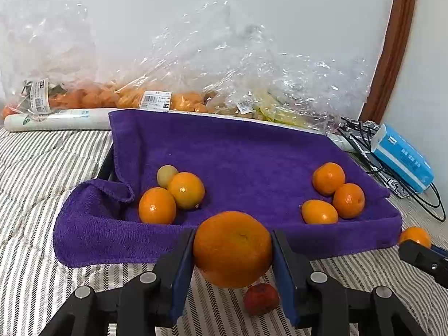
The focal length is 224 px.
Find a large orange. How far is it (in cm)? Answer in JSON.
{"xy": [232, 249], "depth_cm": 9.7}
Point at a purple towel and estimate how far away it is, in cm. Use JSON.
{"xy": [236, 158], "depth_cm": 30.2}
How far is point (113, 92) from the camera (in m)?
0.351
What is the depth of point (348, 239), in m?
0.197
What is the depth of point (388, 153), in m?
0.373
